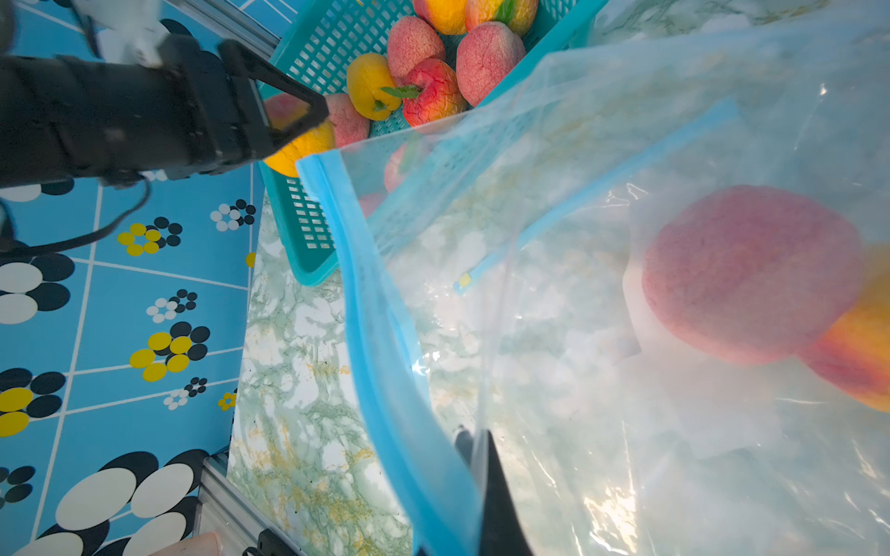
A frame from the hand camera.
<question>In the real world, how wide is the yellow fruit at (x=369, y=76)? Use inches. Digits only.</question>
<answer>2.2</answer>
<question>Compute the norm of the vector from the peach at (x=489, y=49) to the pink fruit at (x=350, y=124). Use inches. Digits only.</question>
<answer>8.0</answer>
